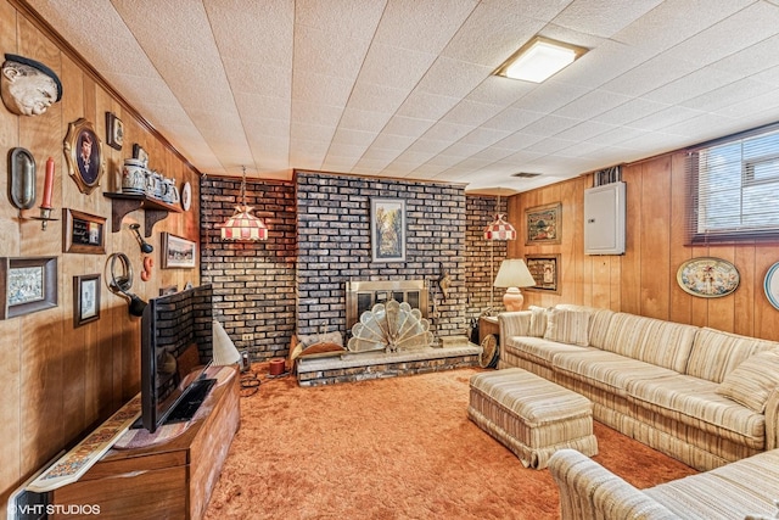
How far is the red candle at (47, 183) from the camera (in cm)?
132.8
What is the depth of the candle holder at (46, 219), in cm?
132.4
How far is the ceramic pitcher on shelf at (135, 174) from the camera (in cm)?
187.3
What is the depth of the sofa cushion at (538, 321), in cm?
377.3
